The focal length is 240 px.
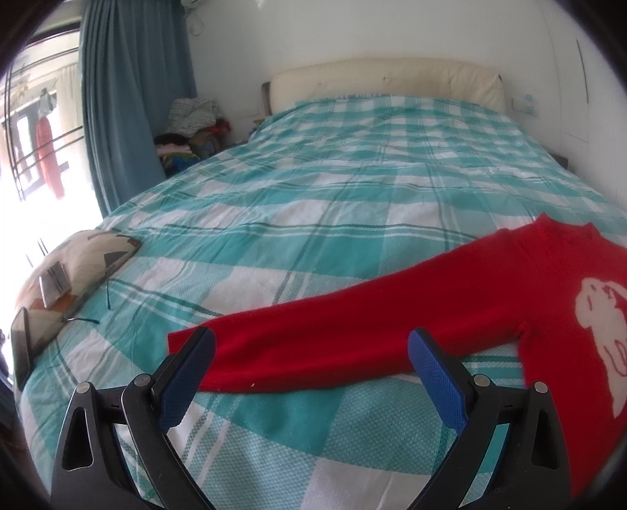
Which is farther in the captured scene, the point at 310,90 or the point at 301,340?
the point at 310,90

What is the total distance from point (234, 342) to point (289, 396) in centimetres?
7.1

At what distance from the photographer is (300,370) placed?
165 mm

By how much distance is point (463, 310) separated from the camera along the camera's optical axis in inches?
7.16

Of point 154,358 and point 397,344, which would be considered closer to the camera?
point 397,344

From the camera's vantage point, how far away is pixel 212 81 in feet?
5.222

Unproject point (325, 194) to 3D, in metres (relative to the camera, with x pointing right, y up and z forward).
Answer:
(0.026, 0.116, 0.412)

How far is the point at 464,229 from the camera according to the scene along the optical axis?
10.56 inches

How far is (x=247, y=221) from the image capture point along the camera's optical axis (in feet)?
1.259

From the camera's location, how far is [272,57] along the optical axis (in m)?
1.348

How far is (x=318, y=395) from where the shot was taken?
0.153 metres

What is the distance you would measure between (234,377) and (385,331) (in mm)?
127

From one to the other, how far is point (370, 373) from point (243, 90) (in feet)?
7.003

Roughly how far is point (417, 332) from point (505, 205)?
35.7cm

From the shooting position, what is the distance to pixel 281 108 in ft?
4.690

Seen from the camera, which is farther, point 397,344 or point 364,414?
point 397,344

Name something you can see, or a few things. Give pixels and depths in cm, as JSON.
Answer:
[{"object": "teal-and-white checked bed", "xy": [333, 204], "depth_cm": 37.2}]

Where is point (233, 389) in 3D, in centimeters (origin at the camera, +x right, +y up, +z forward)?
(-5.9, -9.8, 16.0)
